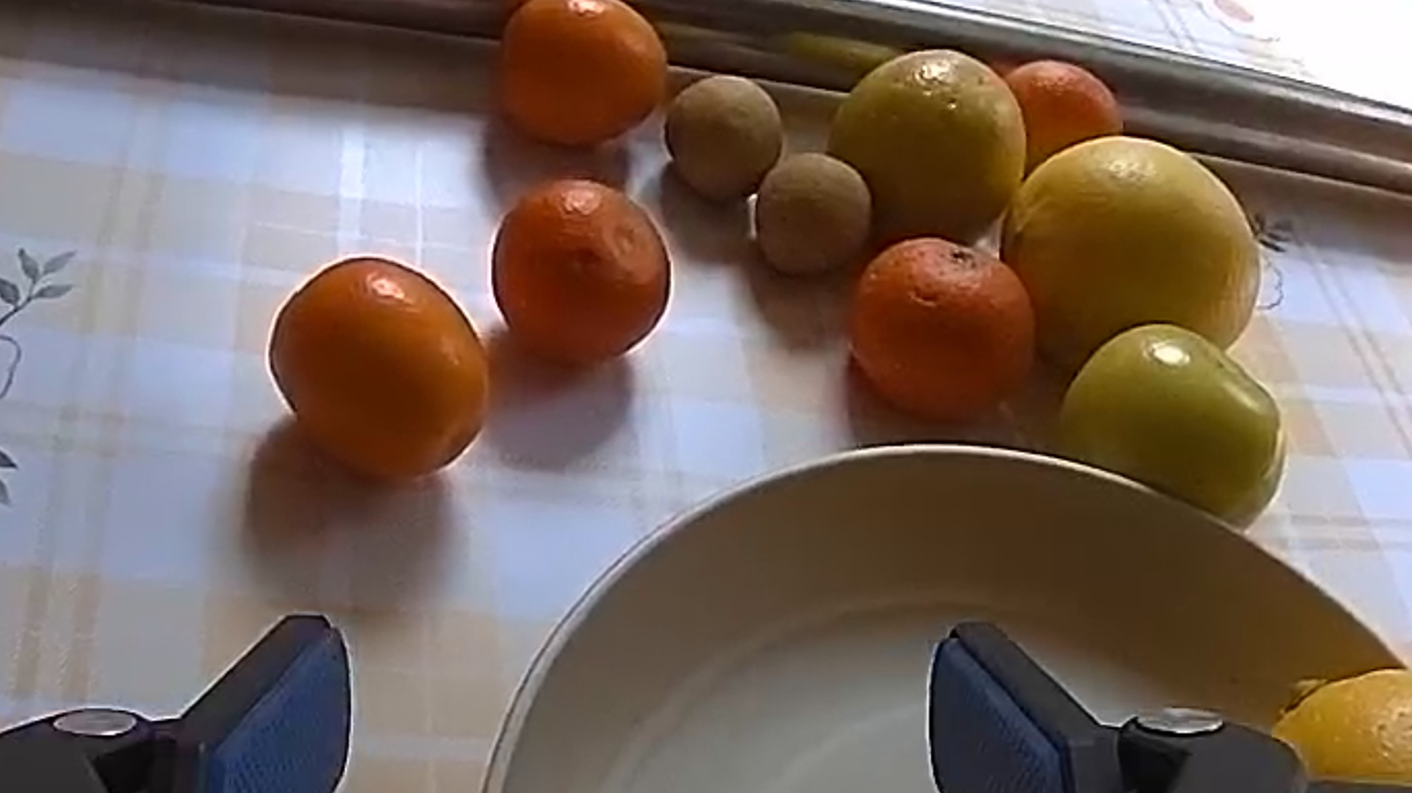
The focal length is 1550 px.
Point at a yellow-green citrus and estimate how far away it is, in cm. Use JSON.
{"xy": [925, 139], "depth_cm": 34.2}
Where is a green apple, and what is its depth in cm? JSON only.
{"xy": [1173, 418], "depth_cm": 28.6}
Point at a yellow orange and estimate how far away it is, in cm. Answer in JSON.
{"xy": [1386, 727], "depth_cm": 22.5}
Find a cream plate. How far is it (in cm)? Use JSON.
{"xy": [808, 665], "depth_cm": 26.0}
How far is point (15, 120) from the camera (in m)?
0.316
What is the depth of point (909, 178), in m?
0.344
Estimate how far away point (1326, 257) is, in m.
0.416
